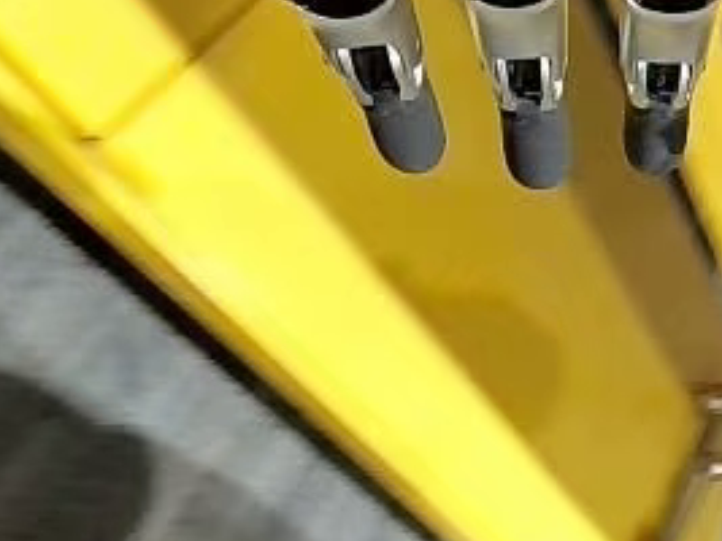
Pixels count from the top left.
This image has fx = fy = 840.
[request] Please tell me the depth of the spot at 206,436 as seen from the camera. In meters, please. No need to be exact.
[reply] around 0.75 m
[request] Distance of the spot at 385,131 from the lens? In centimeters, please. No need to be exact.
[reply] around 17 cm
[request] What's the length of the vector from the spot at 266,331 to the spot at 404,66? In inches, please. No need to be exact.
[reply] around 16 in
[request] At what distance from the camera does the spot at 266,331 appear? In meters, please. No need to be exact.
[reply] around 0.56 m
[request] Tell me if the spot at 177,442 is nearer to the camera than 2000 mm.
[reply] yep
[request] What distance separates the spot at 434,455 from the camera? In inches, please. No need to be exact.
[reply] around 26 in
